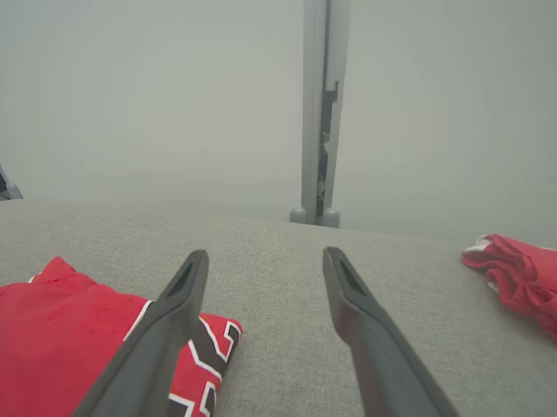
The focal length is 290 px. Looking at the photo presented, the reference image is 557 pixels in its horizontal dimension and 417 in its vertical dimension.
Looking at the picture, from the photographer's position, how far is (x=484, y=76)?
1.602 ft

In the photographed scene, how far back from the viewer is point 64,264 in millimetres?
254

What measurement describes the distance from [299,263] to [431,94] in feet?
1.346

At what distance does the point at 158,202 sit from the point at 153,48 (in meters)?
0.358

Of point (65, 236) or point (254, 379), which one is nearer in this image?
point (254, 379)

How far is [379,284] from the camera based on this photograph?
27.2 centimetres

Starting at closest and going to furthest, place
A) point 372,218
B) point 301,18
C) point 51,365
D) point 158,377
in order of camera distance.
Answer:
point 158,377, point 51,365, point 301,18, point 372,218

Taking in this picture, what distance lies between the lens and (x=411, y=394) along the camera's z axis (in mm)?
57

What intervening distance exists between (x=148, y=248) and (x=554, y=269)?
1.262 feet

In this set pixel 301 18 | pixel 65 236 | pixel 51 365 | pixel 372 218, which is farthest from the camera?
pixel 372 218

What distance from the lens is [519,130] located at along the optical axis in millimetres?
506

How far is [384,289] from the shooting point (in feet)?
0.872

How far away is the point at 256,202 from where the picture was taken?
69.3cm

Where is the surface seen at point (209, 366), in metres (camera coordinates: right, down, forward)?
(-0.042, 0.096, 0.164)

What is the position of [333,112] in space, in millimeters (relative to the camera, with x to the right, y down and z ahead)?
(104, -183, 575)

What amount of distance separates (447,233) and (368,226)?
0.519 feet

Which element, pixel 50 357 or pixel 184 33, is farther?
pixel 184 33

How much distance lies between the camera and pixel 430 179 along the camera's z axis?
580mm

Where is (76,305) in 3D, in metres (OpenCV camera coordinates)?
(-0.135, 0.065, 0.178)

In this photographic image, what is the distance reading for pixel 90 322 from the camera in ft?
0.538

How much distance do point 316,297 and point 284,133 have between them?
42.4cm

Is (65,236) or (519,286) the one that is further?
(65,236)

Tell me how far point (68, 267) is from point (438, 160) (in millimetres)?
602
